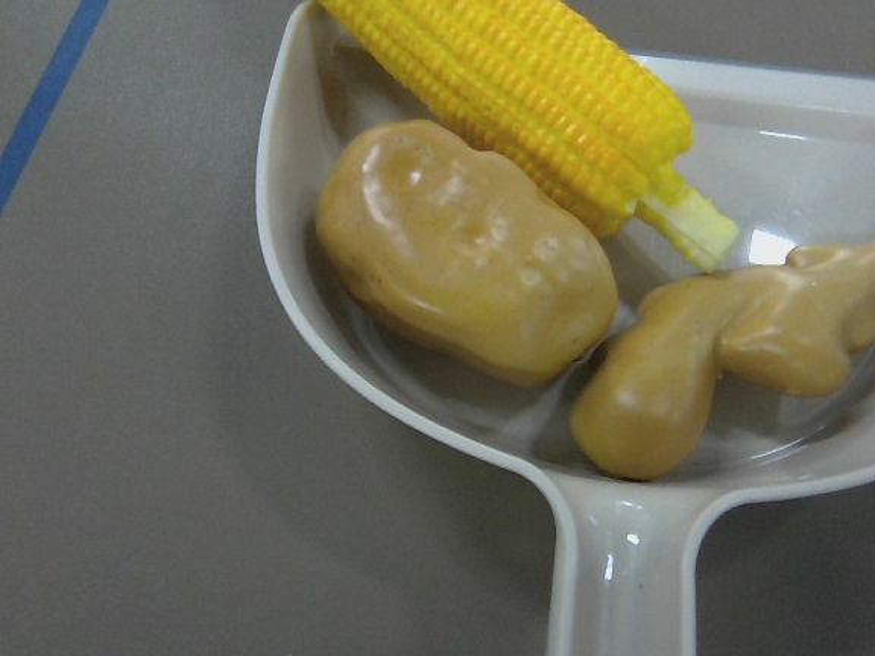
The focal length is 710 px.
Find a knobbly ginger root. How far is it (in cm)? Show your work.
Location: (784, 327)
Opposite edges: (730, 272), (789, 393)
Span in pixels = √((789 - 730)² + (393 - 272)²) = 135 px
Actual span ≈ 4.0 cm
Distance = focal length × actual span / span in pixels = 710 × 4.0 / 135 = 21.0 cm
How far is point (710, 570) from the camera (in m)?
0.22
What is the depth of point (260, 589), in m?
0.22
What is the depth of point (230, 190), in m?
0.25
